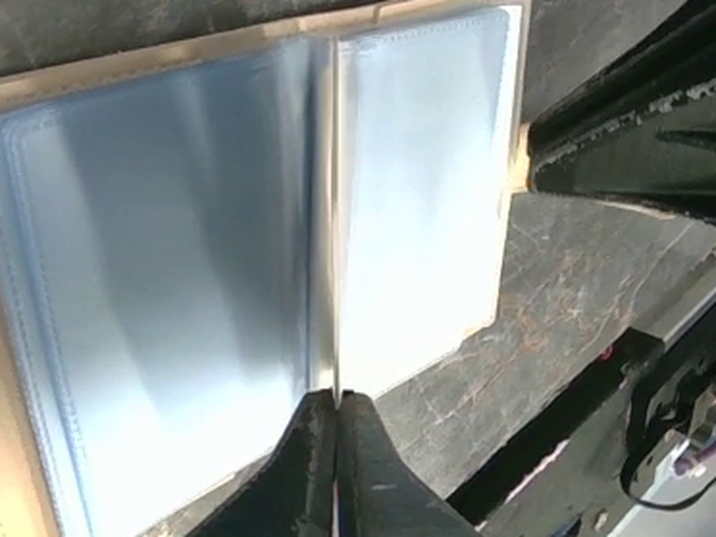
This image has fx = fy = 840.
The range from the camera to the point at (310, 129) is 17.8 cm.
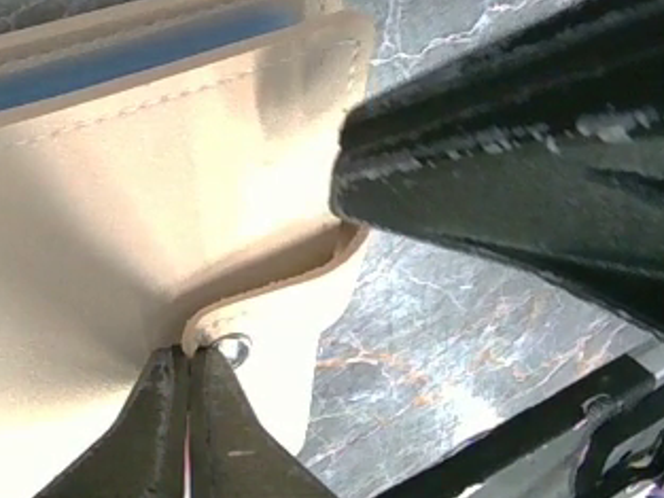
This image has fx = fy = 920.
The range from the camera to the point at (26, 441) is 14.4 cm.
